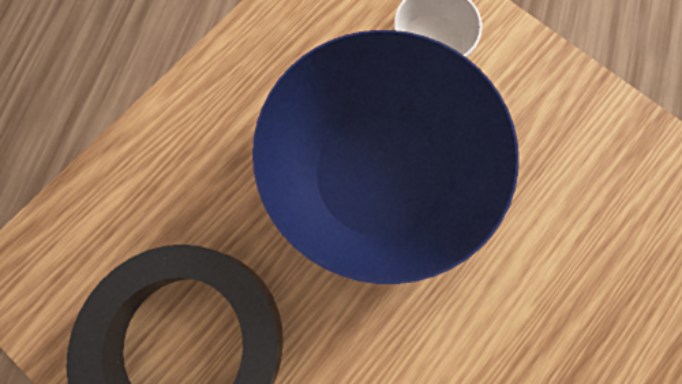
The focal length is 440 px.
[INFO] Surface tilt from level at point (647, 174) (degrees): 0 degrees
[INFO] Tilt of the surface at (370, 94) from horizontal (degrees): 47 degrees
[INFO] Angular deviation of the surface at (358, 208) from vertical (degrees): 90 degrees
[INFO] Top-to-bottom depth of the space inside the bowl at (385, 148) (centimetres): 5.2 centimeters
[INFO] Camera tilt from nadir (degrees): 13 degrees
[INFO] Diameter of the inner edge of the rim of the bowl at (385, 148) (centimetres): 13.7 centimeters
